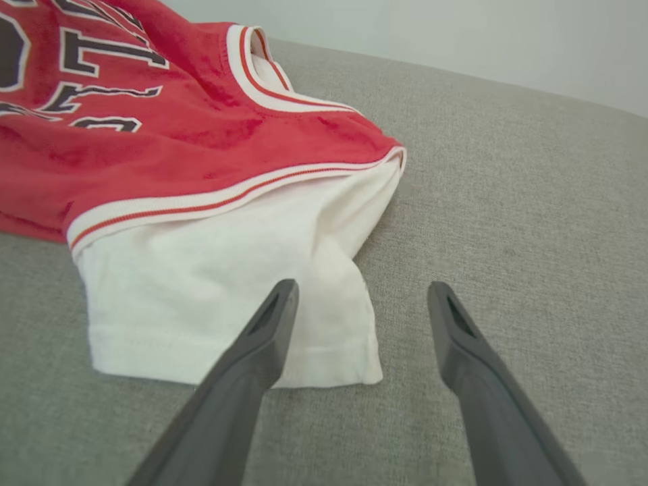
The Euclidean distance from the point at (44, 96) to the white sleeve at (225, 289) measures 7 inches.
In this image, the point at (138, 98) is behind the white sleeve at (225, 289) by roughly 3 inches.
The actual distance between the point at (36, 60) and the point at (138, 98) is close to 2 inches.
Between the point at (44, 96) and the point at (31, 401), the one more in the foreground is the point at (31, 401).
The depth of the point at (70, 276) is 6 inches.
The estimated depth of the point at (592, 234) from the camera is 7 inches.
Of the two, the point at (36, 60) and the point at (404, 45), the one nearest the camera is the point at (36, 60).
